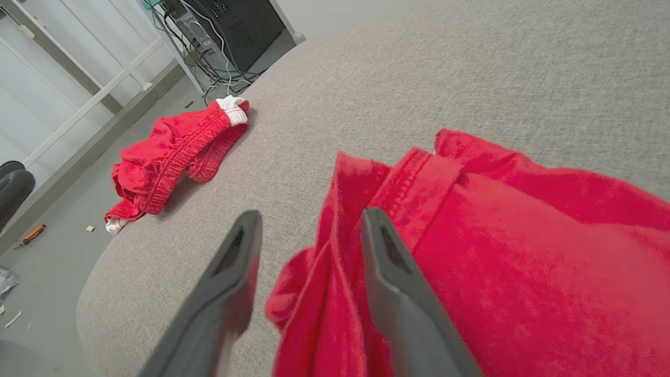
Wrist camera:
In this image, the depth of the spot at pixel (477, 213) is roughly 5.2 inches.
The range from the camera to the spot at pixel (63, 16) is 90.2 inches.
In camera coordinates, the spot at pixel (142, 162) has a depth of 14.1 inches.
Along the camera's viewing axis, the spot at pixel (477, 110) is 9.1 inches out.
